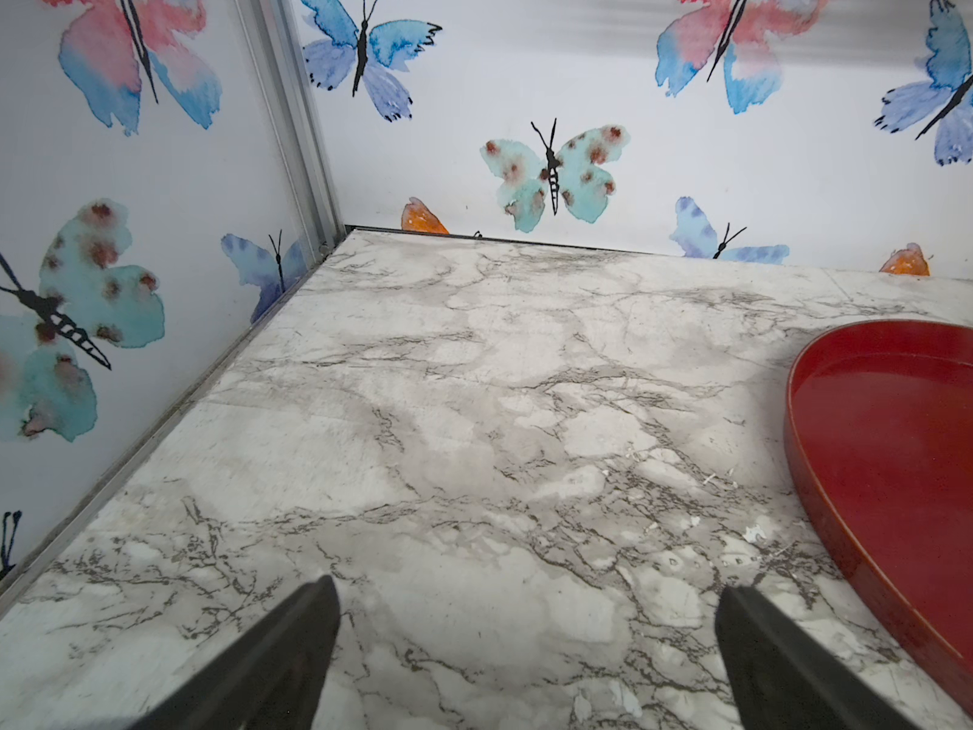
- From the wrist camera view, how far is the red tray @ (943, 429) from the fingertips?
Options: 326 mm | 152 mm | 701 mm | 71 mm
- 326 mm
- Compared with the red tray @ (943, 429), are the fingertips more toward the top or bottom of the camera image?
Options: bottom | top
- bottom
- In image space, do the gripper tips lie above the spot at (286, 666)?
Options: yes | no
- yes
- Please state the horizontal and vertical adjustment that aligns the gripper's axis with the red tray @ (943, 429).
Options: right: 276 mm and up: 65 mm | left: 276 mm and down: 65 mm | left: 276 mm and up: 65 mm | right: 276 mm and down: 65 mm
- right: 276 mm and down: 65 mm
